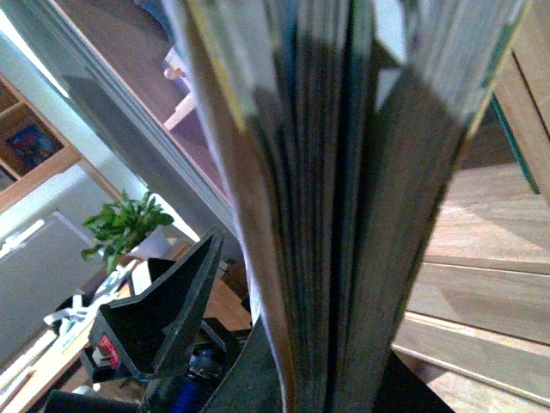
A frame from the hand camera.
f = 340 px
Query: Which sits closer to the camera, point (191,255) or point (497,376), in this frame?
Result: Point (191,255).
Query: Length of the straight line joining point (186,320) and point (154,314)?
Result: ~2.7 cm
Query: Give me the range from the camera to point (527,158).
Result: It's about 29.5 cm away.
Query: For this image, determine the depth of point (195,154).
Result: Point (195,154) sits about 78.4 cm away.
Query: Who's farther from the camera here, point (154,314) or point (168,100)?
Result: Point (168,100).
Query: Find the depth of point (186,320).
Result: About 20.8 cm from the camera.
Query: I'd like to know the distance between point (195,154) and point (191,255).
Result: I get 59.9 cm.
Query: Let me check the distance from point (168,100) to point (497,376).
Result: Roughly 83.6 cm in a straight line.
